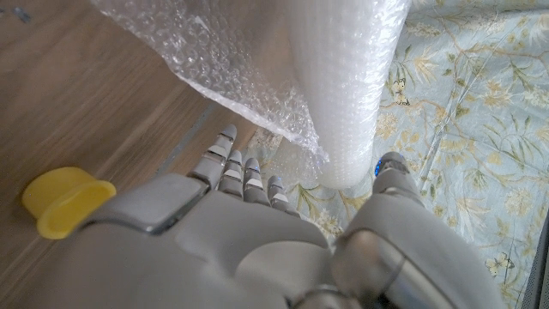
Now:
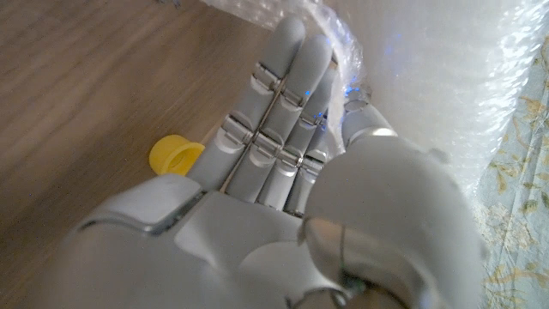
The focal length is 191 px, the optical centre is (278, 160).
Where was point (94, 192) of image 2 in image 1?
out of view
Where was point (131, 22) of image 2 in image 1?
out of view
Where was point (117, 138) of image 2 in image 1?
out of view
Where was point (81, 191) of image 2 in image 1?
out of view
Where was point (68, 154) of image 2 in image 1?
out of view
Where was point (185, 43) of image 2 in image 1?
[55, 61]
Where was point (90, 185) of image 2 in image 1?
out of view
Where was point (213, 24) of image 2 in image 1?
[100, 33]
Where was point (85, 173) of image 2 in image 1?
out of view
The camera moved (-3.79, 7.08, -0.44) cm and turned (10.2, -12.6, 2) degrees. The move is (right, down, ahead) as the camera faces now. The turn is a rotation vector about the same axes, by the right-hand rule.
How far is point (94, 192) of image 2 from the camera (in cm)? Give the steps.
In image 1: out of view, so can't triangulate
Depth by eye ~ 17.3 cm
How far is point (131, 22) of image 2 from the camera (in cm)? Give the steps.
In image 1: out of view, so can't triangulate
Depth by eye ~ 14.3 cm
